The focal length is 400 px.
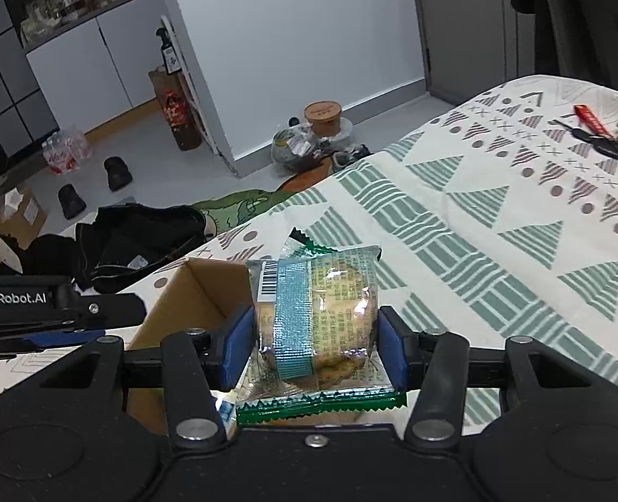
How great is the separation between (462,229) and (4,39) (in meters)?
3.11

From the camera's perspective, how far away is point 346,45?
1383mm

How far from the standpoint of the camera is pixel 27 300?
0.12 m

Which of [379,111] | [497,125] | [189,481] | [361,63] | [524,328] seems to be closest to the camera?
[189,481]

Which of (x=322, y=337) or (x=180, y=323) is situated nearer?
(x=322, y=337)

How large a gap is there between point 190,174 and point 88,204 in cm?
53.1

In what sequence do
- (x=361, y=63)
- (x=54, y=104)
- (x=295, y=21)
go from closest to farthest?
(x=295, y=21) → (x=361, y=63) → (x=54, y=104)

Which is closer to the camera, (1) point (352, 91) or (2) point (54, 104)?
(1) point (352, 91)

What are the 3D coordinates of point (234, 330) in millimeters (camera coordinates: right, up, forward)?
(-21, -23, 115)

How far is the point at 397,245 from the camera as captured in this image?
416 millimetres

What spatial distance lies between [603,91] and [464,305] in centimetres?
45.5

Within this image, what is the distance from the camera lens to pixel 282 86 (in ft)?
4.50

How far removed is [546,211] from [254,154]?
1.20 meters

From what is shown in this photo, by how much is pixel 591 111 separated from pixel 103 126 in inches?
98.89

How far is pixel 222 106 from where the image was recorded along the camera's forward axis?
52.04 inches

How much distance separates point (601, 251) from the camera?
324 millimetres

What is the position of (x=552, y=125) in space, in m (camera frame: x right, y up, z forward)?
(0.351, 0.174, 0.482)

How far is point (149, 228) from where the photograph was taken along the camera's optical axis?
104.5 cm

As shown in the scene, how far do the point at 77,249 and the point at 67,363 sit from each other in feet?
3.88

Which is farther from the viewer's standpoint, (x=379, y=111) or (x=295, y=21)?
(x=379, y=111)

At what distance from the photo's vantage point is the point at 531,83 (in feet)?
1.87

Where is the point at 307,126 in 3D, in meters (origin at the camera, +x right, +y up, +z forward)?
(-0.007, 0.436, 1.375)

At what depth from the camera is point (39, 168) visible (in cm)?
223.7
